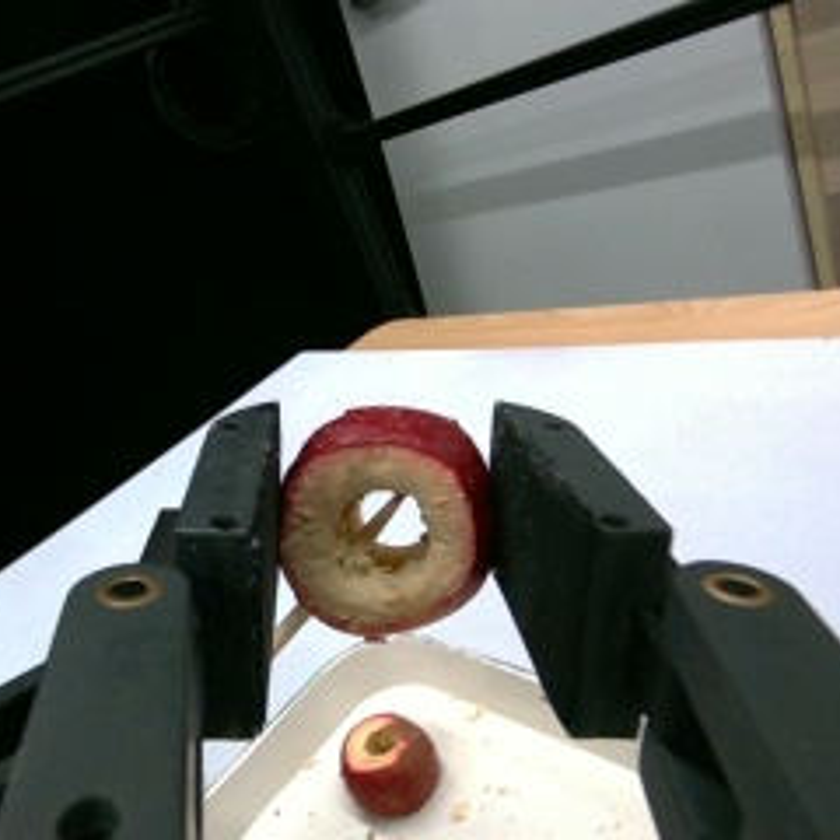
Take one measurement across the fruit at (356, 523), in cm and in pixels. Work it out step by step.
True size ≈ 2.4 cm
Edges: (281, 523), (488, 523)
Size in the image = 488 - 281 = 207 px
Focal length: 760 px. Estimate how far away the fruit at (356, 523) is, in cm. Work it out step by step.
Distance = focal length × true size / size in the image = 760 × 2.4 / 207 = 8.8 cm
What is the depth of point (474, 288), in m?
1.863
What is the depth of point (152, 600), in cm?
6.6
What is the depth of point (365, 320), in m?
1.586
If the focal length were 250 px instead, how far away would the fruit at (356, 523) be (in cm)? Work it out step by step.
Distance = focal length × true size / size in the image = 250 × 2.4 / 207 = 2.9 cm
